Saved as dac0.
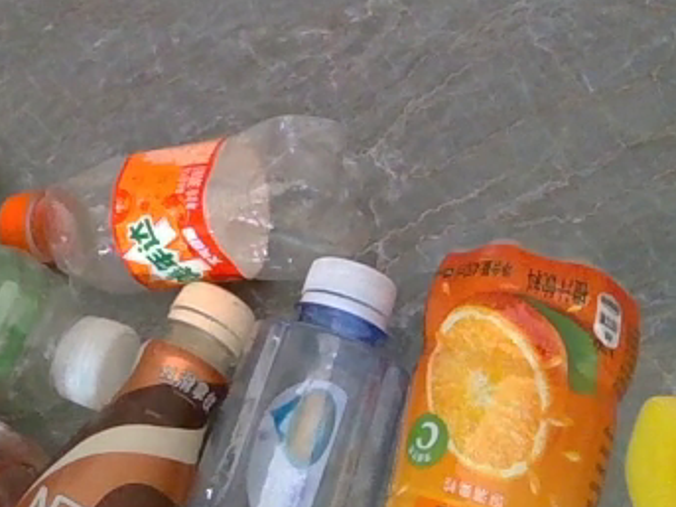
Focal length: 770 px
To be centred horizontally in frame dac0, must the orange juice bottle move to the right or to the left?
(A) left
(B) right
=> (A) left
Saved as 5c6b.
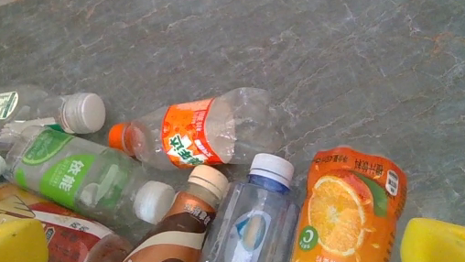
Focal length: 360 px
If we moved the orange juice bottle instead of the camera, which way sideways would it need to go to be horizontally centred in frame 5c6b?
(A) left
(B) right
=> (A) left
